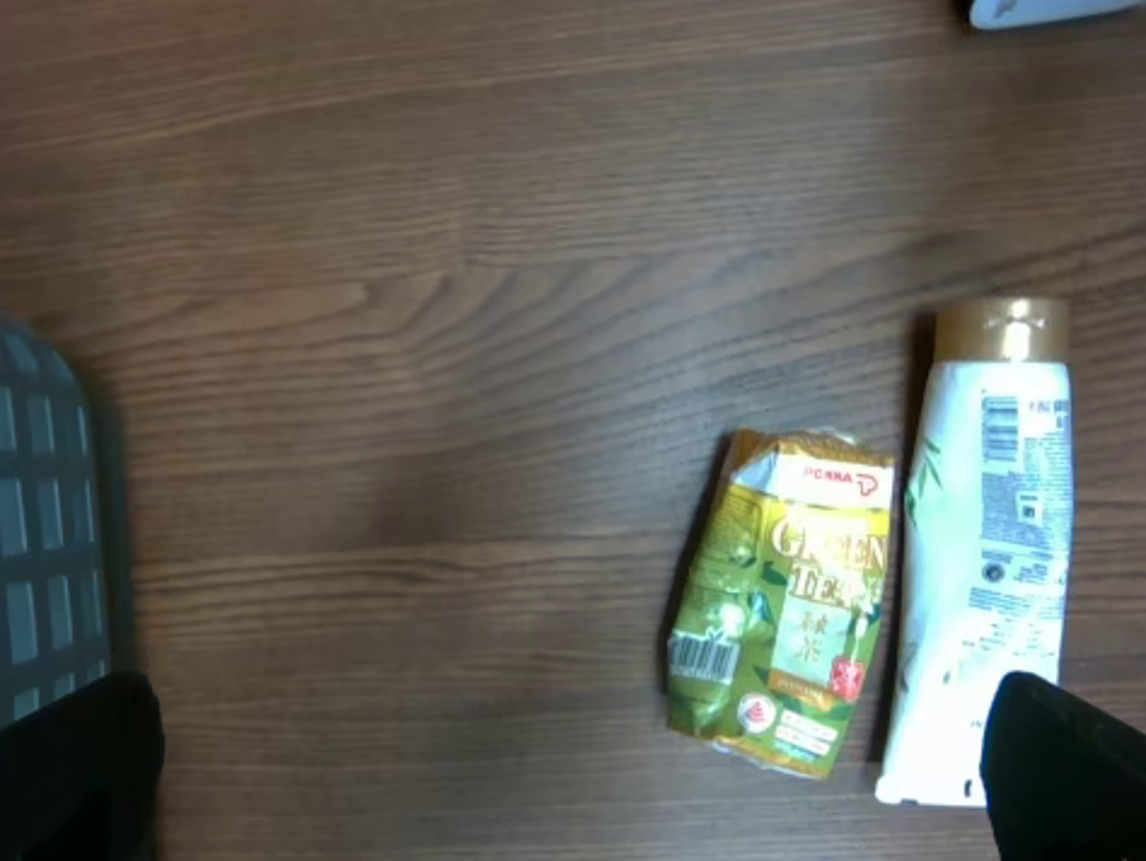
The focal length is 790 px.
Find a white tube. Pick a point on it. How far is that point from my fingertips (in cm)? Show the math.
Where the fingertips would meet: at (552, 716), depth ≈ 9.5 cm
White tube: at (987, 492), depth ≈ 30.5 cm
Ahead = object depth - fingertip depth = 30.5 - 9.5 = 21.0 cm
Right of the fingertips ≈ 16.8 cm
Down from the fingertips ≈ -1.3 cm
Distance = sqrt(ahead^2 + right^2 + down^2) = sqrt(21.0^2 + 16.8^2 + (-1.3)^2) = 26.9 cm
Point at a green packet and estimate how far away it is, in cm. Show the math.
Position in the image: (774, 637)
Edges: (738, 753), (834, 435)
Size in pixels = sqrt((834 - 738)^2 + (753 - 435)^2) = 332 px
Physical size ≈ 12.8 cm
Distance from the camera = focal length * physical size / size in pixels = 790 * 12.8 / 332 = 30.5 cm
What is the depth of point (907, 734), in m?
0.32
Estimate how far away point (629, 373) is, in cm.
35.7
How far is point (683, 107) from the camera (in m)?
0.36
